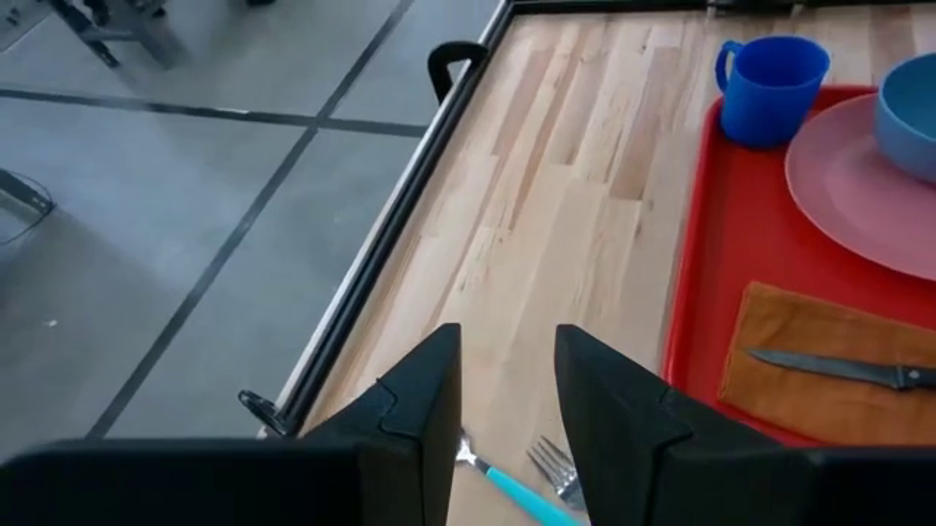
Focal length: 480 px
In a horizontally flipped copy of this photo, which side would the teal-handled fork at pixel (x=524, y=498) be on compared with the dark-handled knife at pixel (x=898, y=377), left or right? Right
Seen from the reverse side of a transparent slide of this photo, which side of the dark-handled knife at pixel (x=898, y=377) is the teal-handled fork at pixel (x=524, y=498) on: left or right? Right
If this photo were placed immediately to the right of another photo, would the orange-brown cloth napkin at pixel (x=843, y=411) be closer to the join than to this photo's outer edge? No
